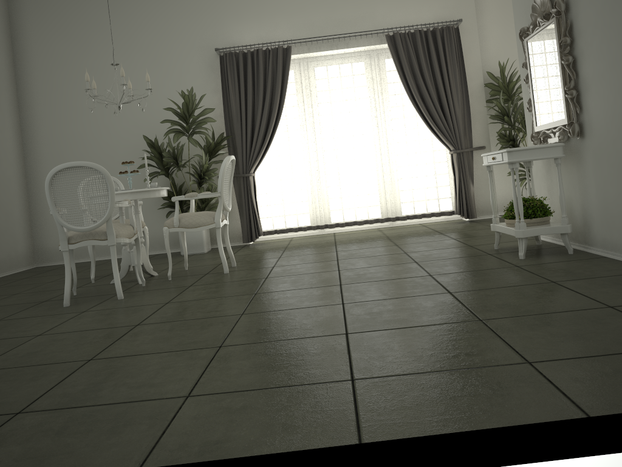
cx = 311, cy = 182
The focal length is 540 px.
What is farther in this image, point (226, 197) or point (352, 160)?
point (352, 160)

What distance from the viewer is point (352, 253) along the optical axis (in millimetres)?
5217

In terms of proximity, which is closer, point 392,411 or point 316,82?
point 392,411

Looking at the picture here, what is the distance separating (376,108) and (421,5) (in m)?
1.53

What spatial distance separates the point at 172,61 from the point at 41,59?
1850mm

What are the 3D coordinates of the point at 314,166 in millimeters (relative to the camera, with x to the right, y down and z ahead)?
(53, -222, 7246)

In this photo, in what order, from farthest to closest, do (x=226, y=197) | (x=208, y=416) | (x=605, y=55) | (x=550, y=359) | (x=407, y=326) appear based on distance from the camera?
(x=226, y=197)
(x=605, y=55)
(x=407, y=326)
(x=550, y=359)
(x=208, y=416)

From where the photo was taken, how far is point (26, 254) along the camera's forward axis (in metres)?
7.26

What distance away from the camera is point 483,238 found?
527 cm

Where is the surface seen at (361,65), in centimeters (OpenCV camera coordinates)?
(69, -158, 724)

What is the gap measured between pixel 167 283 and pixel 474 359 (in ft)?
10.6

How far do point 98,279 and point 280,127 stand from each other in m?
3.11

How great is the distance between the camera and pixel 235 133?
7.10 meters

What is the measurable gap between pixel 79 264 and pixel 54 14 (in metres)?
3.47

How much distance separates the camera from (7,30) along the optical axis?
7.40 metres

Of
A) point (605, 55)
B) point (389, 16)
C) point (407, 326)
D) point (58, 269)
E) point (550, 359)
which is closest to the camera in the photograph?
point (550, 359)

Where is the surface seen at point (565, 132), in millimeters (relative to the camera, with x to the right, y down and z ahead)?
(1903, -372, 4004)

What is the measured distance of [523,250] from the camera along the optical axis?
3.88 m

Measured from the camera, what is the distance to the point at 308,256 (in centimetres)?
535

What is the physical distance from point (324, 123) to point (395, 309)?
4659 millimetres

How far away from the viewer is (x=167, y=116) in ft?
24.2

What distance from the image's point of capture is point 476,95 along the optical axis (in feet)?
23.8

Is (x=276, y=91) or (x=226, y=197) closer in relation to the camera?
(x=226, y=197)
